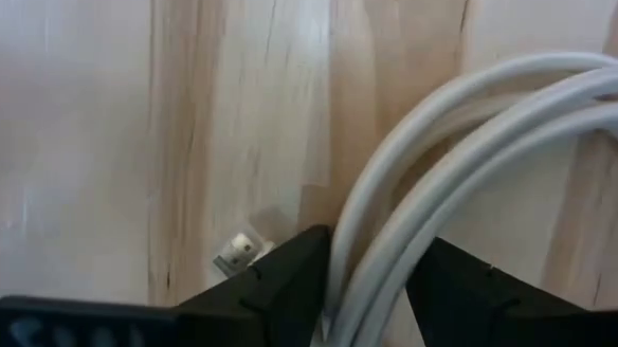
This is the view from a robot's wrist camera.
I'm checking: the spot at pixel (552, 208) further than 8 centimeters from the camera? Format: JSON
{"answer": true}
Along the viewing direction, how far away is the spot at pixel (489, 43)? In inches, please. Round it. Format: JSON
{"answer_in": 3}
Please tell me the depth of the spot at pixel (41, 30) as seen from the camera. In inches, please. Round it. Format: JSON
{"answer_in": 3}
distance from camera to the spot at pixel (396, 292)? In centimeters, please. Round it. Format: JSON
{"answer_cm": 9}
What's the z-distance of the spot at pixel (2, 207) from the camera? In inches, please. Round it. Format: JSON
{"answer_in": 3}
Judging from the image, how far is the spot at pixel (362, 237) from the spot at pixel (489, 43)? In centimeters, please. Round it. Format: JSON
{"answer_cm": 6}
